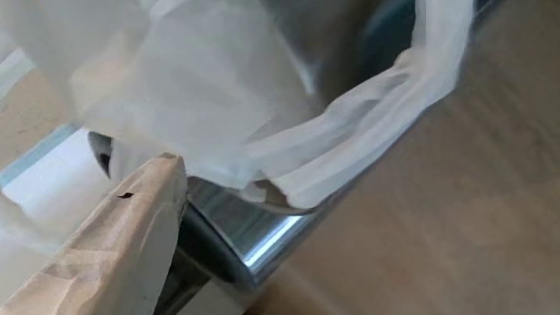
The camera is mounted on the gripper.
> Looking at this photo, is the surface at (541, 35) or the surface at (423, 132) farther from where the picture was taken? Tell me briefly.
The surface at (423, 132), by depth.
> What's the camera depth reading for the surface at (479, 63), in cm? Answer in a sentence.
That's 53.2 cm.
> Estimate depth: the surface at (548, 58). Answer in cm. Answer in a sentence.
Its depth is about 47.3 cm.
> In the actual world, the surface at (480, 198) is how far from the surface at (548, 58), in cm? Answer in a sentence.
I'd say 24.6 cm.
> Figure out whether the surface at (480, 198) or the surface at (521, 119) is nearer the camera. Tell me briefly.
Going with the surface at (521, 119).
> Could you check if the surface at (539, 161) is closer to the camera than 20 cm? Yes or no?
No
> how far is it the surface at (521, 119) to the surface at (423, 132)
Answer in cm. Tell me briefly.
Looks like 14.8 cm.
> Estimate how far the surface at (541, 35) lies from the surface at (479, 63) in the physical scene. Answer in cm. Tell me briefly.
Roughly 7.6 cm in a straight line.
